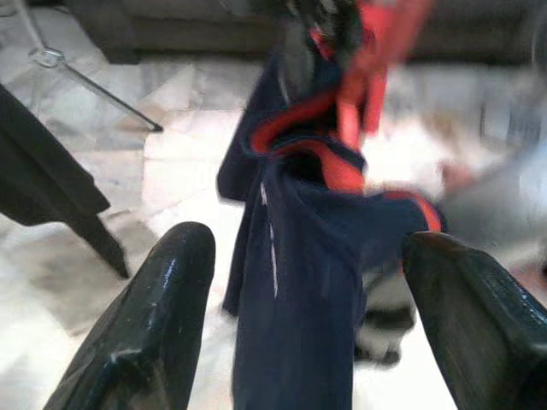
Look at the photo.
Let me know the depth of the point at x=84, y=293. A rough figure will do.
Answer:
~87 centimeters
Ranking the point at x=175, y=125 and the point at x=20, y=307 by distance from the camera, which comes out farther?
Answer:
the point at x=175, y=125
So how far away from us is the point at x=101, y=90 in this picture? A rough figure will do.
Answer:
~98 centimeters
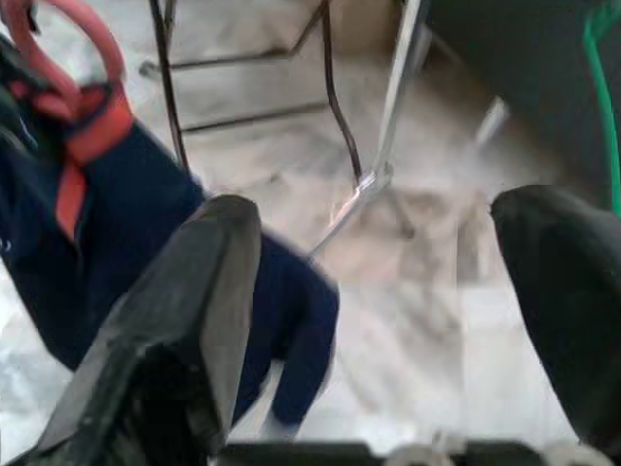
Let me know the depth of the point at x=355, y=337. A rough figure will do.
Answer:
~95 centimeters
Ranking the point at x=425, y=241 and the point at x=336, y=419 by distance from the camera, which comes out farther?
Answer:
the point at x=425, y=241
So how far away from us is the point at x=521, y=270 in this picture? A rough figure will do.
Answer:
~9 centimeters
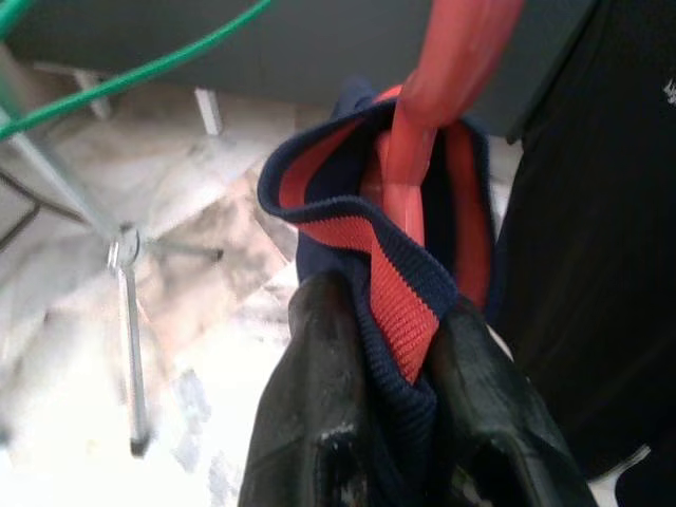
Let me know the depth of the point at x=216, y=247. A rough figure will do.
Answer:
~103 centimeters
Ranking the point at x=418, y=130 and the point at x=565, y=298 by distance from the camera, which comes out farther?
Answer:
the point at x=565, y=298
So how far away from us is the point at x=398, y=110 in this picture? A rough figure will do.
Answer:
~7 centimeters
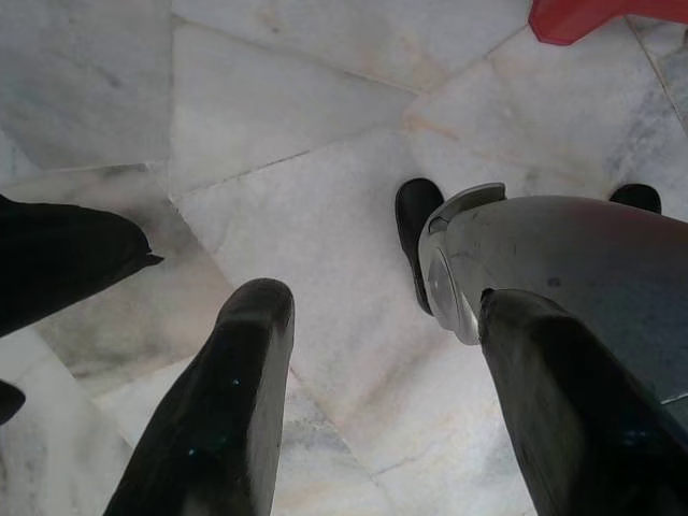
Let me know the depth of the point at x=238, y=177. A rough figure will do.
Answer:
~61 centimeters
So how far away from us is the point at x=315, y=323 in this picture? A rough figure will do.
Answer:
~65 centimeters
